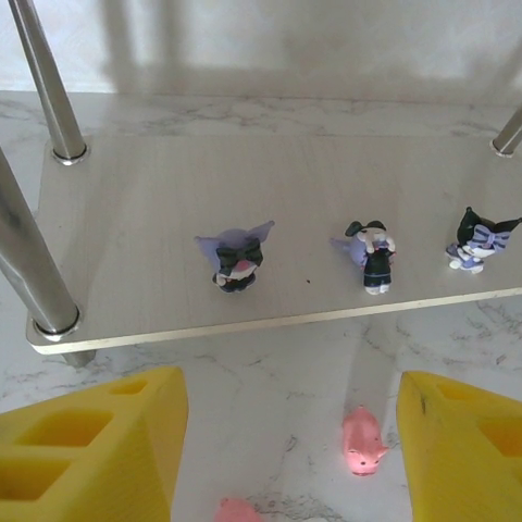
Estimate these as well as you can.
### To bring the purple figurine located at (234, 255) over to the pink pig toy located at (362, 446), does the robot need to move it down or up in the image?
down

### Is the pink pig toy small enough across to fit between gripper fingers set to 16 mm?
no

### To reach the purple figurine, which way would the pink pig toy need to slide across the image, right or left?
left

